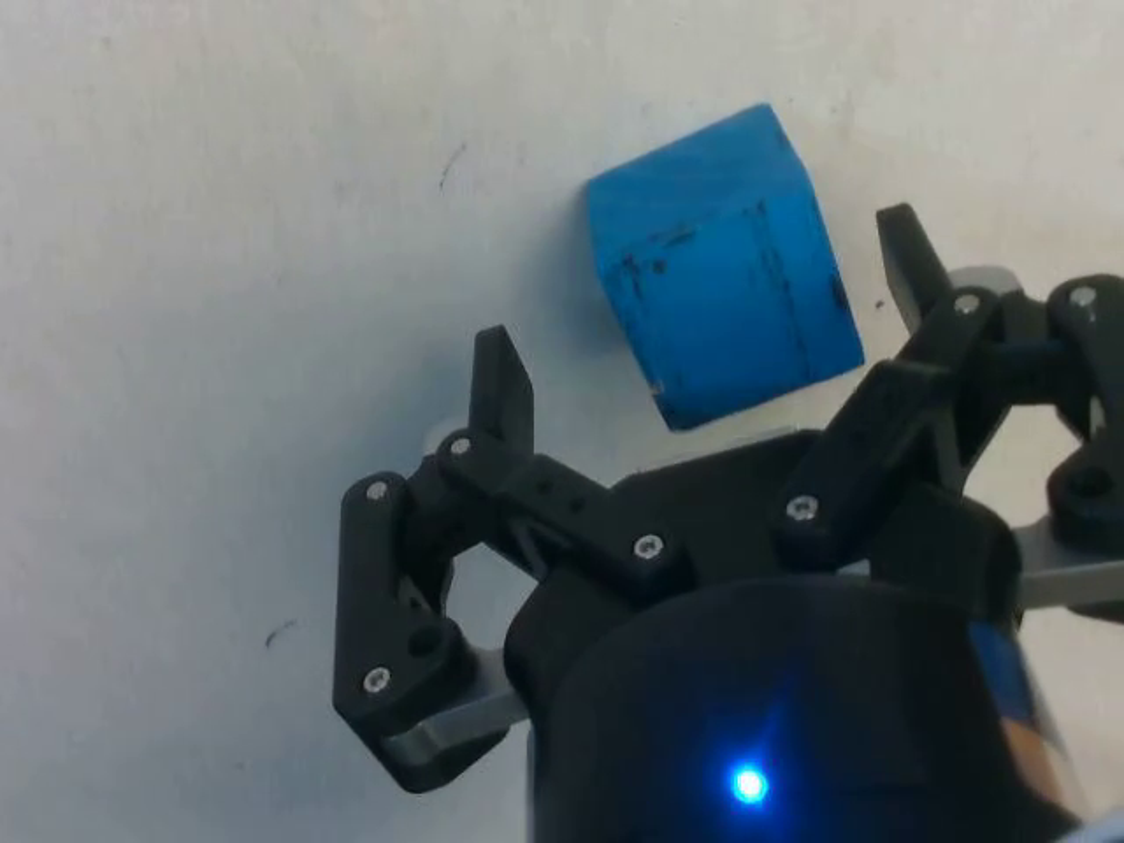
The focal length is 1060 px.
Width-wise, the cube comes in at 2 inches.
The picture puts the cube at a depth of 9 inches.
Based on the photo, the length of the cube is estimated at 3 inches.
